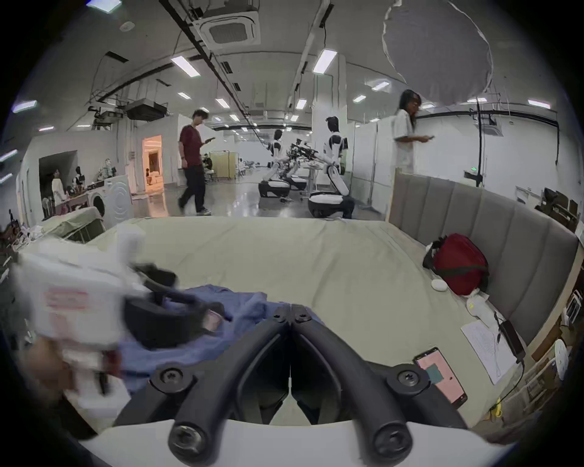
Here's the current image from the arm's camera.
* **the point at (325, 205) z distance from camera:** 247 centimetres
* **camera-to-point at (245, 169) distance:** 703 centimetres
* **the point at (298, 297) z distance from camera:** 44 centimetres
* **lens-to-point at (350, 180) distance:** 410 centimetres
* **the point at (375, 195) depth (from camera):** 304 centimetres
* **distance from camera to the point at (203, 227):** 87 centimetres
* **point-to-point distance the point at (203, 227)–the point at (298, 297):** 70 centimetres
